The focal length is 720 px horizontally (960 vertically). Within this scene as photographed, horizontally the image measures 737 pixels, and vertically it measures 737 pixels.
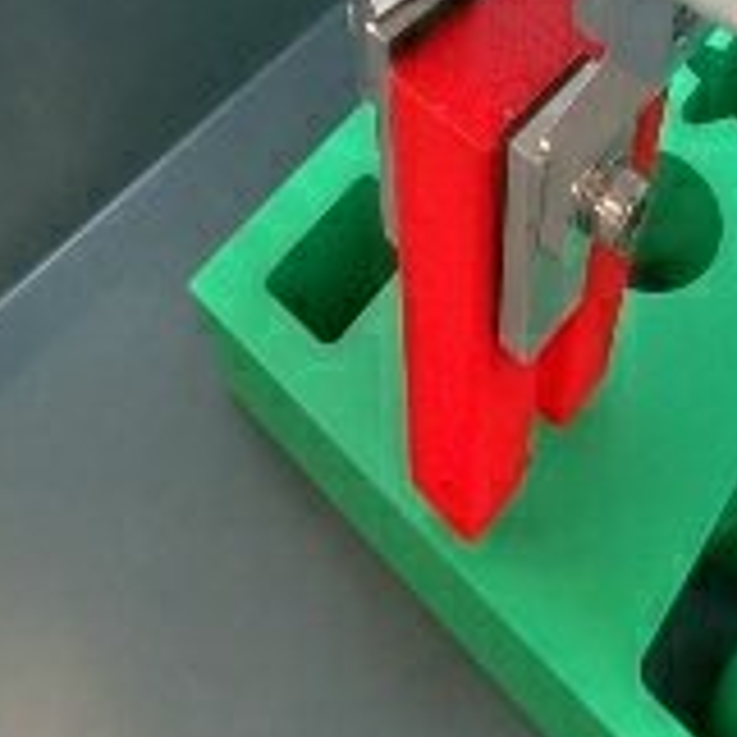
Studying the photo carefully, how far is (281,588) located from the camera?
0.26 metres

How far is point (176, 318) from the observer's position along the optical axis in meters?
0.32

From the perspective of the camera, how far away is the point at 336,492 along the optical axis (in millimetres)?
251

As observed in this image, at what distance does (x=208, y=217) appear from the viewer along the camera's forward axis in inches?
13.45

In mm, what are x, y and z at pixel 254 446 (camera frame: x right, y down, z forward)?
(-44, 23, 283)

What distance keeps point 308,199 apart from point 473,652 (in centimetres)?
13.3

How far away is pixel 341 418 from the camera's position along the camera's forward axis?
22.3 centimetres

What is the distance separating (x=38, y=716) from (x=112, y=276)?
0.15 metres

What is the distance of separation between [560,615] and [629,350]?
0.07 m

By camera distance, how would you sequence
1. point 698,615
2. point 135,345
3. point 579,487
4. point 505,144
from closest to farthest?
point 505,144, point 579,487, point 698,615, point 135,345

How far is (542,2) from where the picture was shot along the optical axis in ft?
0.42

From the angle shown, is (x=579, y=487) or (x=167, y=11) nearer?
(x=579, y=487)

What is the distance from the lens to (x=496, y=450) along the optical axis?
0.17 metres

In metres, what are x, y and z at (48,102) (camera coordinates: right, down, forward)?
(-0.136, -0.085, 0.322)

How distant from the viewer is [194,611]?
0.26m

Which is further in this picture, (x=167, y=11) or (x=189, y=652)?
(x=167, y=11)

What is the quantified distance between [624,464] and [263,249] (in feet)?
0.44

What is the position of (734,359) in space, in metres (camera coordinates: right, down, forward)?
(0.115, -0.002, 0.213)

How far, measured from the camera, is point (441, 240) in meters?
0.13

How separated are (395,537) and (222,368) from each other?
0.11 metres

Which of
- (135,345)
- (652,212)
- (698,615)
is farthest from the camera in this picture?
(135,345)

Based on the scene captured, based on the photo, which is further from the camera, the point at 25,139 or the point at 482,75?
the point at 25,139

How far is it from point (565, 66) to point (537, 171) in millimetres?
18
